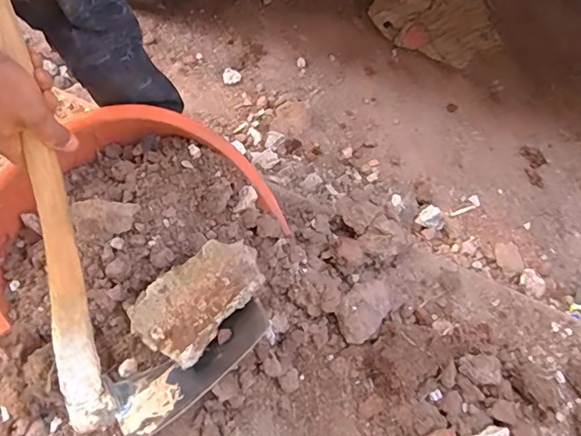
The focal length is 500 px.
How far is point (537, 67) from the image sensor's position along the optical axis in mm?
1207

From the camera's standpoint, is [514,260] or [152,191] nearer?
[152,191]

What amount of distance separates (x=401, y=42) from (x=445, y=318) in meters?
0.64

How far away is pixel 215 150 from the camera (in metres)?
0.79

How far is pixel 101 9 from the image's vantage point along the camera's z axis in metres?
0.64

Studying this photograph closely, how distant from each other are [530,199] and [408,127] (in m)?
0.29

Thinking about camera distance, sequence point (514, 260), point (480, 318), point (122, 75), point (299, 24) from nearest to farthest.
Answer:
point (122, 75), point (480, 318), point (514, 260), point (299, 24)

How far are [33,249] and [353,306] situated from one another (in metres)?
0.50

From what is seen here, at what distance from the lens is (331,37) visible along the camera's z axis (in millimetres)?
1196

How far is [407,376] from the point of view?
722 millimetres

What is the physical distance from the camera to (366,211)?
0.83 m

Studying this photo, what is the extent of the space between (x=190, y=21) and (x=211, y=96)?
0.20m

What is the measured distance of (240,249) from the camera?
69.3 centimetres

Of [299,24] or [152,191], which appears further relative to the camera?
[299,24]

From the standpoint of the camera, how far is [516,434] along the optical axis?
738mm

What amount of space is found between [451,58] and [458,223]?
38.3 centimetres

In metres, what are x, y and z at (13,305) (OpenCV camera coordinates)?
(-0.421, 0.134, 0.737)

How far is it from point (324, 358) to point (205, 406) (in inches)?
7.89

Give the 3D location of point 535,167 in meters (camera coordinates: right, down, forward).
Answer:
(0.525, -0.109, 1.124)

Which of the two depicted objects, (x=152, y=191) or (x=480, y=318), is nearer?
(x=152, y=191)

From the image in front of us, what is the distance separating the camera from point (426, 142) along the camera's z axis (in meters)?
1.12

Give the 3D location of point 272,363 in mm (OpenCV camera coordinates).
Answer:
(-28, 225, 778)

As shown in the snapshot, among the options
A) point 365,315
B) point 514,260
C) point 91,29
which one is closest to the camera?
point 91,29
